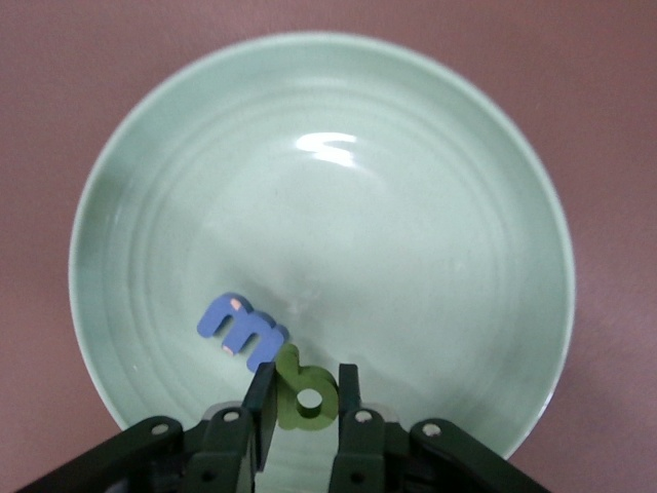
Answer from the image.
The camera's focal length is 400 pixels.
Camera distance of the green plate at column 411, row 154? Answer: 16.5 centimeters
I want the one farther from the camera, point column 413, row 172 or point column 45, row 391. Answer: point column 45, row 391
Point column 523, row 272 vs point column 5, row 349, which is nearer the lens? Answer: point column 523, row 272
How far does point column 523, row 272 sit from the green plate at column 411, row 154? Answer: 6.6 centimeters
Camera distance of point column 280, row 271? Answer: 17.8 centimeters
